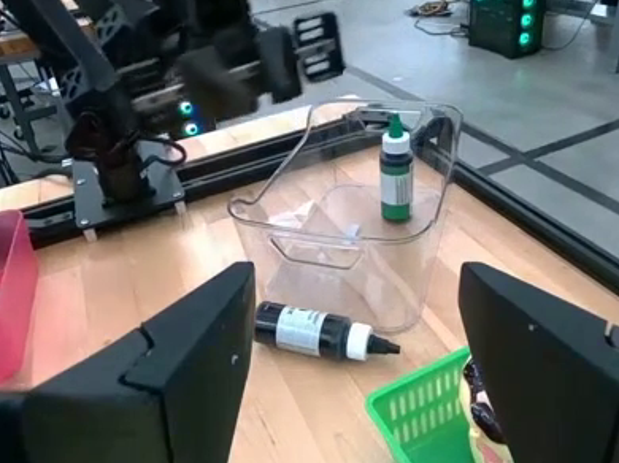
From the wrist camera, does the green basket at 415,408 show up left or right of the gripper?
right

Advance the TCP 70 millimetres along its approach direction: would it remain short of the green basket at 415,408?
yes

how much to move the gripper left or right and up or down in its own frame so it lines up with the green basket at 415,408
right: 54 millimetres and down: 192 millimetres

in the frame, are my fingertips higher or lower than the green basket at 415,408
higher

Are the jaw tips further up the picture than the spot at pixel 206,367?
yes

